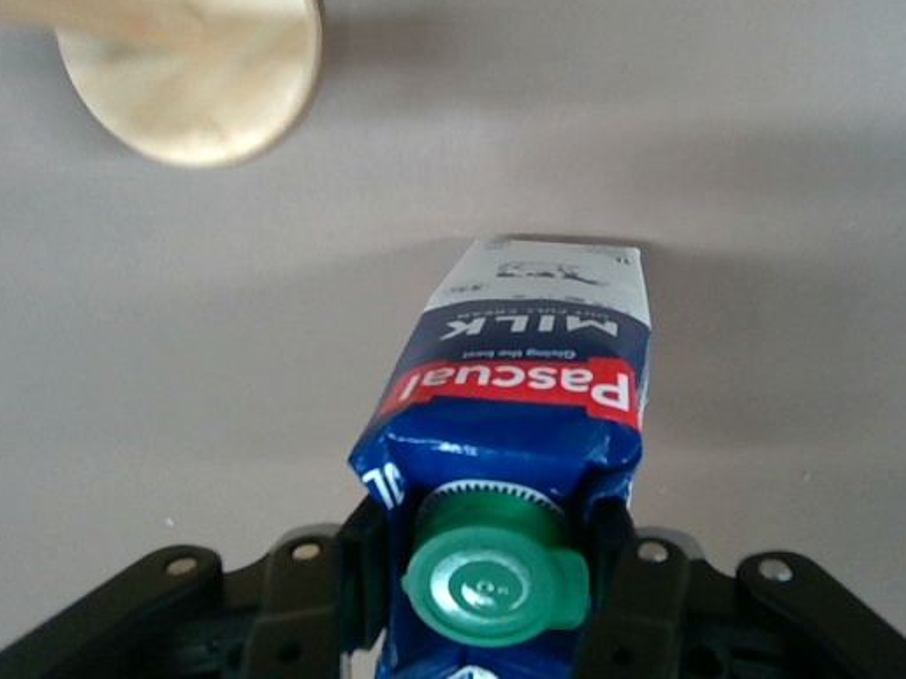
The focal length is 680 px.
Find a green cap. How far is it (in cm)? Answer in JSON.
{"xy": [491, 581], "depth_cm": 12.7}
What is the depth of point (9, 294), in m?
0.36
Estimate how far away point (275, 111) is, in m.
0.32
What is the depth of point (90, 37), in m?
0.32
